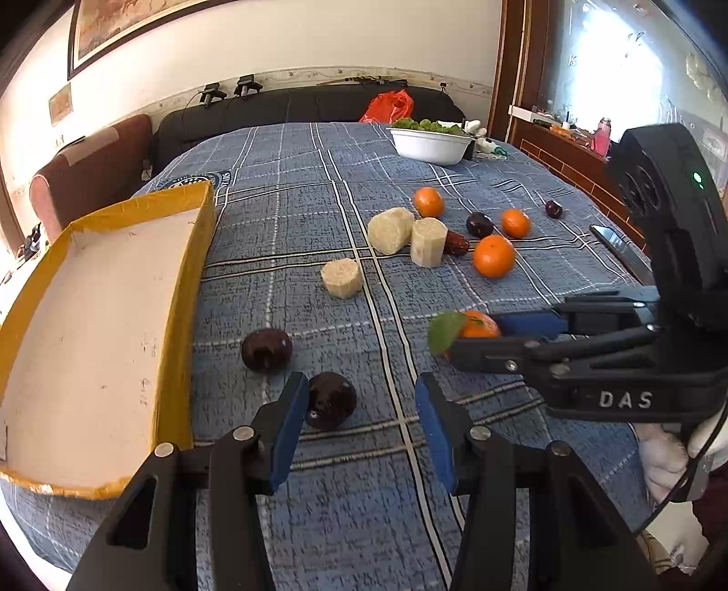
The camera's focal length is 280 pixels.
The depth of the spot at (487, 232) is 263 mm.
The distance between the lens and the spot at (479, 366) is 128 mm.
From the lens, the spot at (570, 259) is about 260 mm away.
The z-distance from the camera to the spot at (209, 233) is 231 mm.
